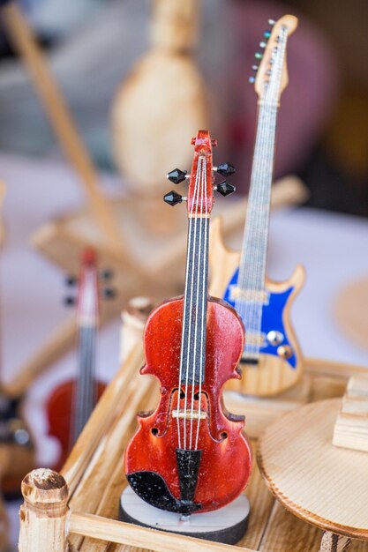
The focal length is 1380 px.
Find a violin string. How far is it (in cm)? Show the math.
Pixel: (205, 298)
Endpoints: (197, 449), (205, 166)
Size in the image = sqrt((205 - 197)^2 + (449 - 166)^2) = 283 px
True size: about 10.3 cm
Depth = focal length * true size / size in the image = 1380 * 10.3 / 283 = 50.2 cm
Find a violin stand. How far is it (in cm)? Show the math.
Pixel: (193, 524)
Endpoints: (119, 510), (247, 525)
Size in the image = sqrt((247 - 119)^2 + (525 - 510)^2) = 129 px
True size: about 4.9 cm
Depth = focal length * true size / size in the image = 1380 * 4.9 / 129 = 52.4 cm
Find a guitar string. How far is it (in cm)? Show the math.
Pixel: (264, 172)
Endpoints: (251, 354), (282, 29)
Size in the image = sqrt((282 - 251)^2 + (354 - 29)^2) = 326 px
True size: about 13.8 cm
Depth = focal length * true size / size in the image = 1380 * 13.8 / 326 = 58.4 cm
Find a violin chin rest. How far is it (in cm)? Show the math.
Pixel: (158, 493)
Endpoints: (127, 474), (196, 510)
Size in the image = sqrt((196 - 127)^2 + (510 - 474)^2) = 78 px
True size: about 3.0 cm
Depth = focal length * true size / size in the image = 1380 * 3.0 / 78 = 53.1 cm
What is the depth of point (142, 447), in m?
0.524
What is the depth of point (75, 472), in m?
0.543
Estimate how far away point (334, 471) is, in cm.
52.6
